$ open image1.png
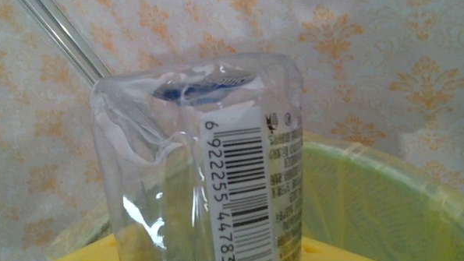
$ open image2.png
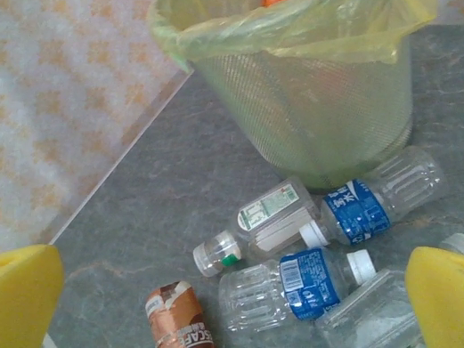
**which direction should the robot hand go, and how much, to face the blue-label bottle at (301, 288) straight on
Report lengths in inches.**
3 to the right and 8 down

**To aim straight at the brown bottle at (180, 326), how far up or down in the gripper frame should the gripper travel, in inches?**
11 down

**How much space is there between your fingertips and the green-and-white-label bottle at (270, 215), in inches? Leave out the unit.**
13

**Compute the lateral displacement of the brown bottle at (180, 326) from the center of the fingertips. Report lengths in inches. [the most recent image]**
2 to the left

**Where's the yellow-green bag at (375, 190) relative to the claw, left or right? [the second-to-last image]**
right

